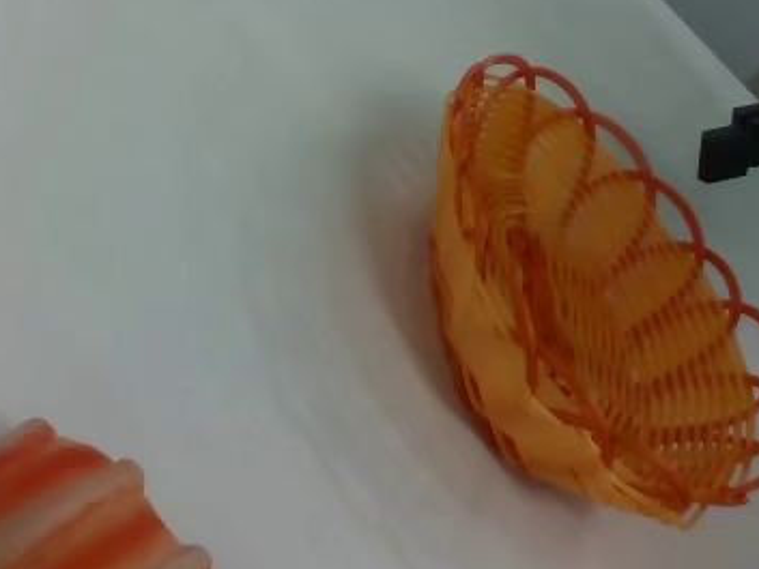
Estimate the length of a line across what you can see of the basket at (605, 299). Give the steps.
Actual size ≈ 14.1 cm
Edges: (444, 128), (723, 506)
Size in pixels = sqrt((723 - 444)^2 + (506 - 128)^2) = 470 px
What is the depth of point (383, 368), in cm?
38.5
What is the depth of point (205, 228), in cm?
37.4
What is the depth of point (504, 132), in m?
0.458
